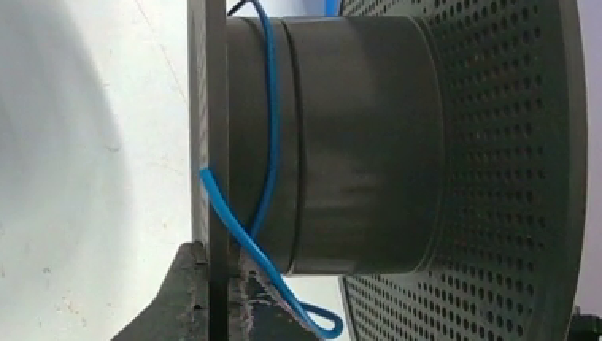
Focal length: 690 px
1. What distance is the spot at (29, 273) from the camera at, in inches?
about 11.4 in
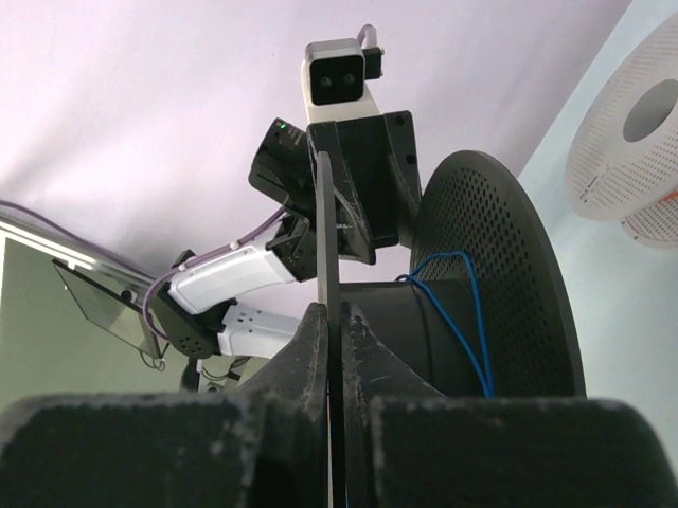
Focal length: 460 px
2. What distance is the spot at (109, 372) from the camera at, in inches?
about 58.7 in
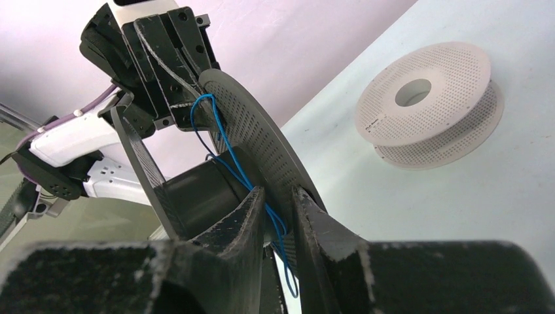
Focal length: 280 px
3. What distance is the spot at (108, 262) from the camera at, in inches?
about 1.3 in
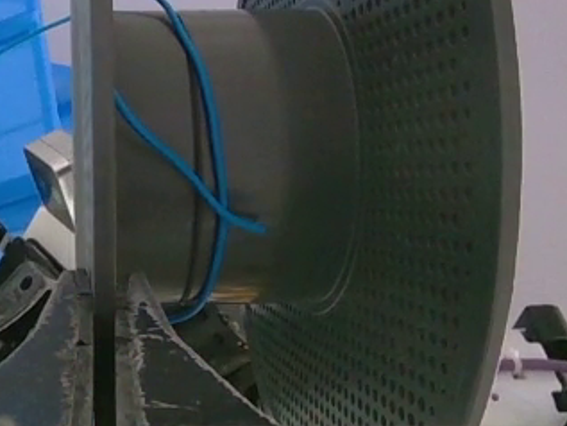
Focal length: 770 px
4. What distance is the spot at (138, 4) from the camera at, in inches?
about 31.5 in
